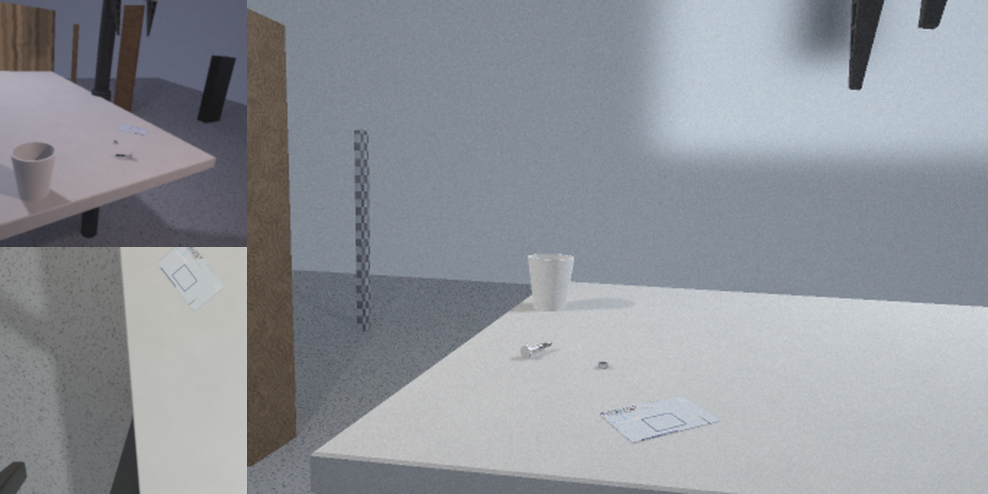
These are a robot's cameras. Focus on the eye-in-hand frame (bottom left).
remaining stroke from the fingertips to the card ... 279 mm
finger alignment to the card ... 63 mm to the right, then 104 mm up
